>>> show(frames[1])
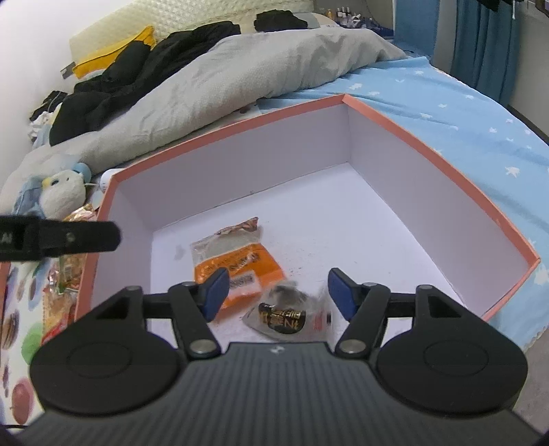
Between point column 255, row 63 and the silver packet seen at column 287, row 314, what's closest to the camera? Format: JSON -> {"estimate": "silver packet seen at column 287, row 314"}
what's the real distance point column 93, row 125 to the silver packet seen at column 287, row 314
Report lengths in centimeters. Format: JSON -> {"estimate_cm": 71.2}
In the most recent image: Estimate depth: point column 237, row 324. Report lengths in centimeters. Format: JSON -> {"estimate_cm": 25.2}
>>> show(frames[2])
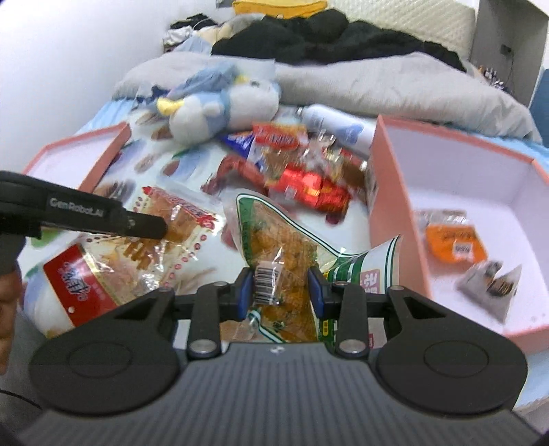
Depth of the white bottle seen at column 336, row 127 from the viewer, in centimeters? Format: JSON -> {"estimate_cm": 44.5}
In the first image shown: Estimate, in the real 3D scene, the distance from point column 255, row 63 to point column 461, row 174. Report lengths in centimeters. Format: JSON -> {"estimate_cm": 51.0}
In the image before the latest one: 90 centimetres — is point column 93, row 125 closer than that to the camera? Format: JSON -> {"estimate": true}
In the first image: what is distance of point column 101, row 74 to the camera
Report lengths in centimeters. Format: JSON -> {"estimate_cm": 64.9}
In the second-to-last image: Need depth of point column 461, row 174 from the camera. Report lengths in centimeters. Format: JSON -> {"estimate_cm": 17.6}
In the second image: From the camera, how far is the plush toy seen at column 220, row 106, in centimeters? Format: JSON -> {"estimate_cm": 42.7}
